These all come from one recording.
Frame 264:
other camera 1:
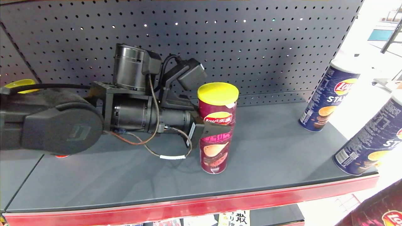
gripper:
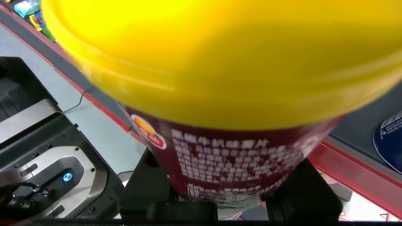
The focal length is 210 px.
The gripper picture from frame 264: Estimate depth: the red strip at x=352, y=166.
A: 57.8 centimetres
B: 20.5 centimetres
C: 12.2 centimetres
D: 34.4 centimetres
B: 20.5 centimetres
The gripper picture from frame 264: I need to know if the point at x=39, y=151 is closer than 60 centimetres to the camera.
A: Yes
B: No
A: Yes
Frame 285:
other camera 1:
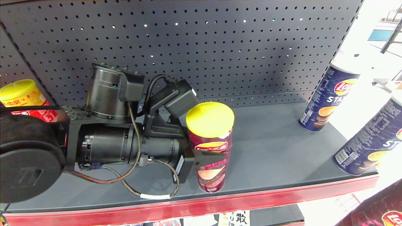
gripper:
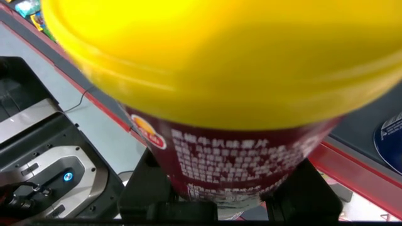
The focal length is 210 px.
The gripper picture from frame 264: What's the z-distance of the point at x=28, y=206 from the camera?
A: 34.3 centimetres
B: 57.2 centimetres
A: 34.3 centimetres
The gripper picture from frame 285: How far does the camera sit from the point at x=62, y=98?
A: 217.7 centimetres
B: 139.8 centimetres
B: 139.8 centimetres
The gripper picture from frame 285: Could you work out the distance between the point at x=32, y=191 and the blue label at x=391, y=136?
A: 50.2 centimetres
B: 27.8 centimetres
A: 50.2 centimetres
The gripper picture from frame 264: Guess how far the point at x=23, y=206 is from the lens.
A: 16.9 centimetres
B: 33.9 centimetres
B: 33.9 centimetres
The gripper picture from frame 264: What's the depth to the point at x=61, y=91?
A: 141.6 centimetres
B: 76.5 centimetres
A: 141.6 centimetres
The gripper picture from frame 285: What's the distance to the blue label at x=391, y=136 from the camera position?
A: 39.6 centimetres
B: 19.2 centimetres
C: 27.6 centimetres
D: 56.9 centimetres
B: 19.2 centimetres
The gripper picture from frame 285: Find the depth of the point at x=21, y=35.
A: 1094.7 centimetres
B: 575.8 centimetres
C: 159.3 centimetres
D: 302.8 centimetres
C: 159.3 centimetres
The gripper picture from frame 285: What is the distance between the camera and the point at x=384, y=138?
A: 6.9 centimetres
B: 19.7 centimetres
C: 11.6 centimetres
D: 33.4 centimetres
B: 19.7 centimetres
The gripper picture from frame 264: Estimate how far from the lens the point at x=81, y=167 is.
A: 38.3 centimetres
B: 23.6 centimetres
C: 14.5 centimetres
A: 38.3 centimetres
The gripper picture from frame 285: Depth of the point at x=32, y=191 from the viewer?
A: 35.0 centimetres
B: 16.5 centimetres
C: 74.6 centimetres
A: 35.0 centimetres
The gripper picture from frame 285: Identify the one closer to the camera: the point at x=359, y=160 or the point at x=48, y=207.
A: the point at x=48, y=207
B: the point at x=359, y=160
B: the point at x=359, y=160
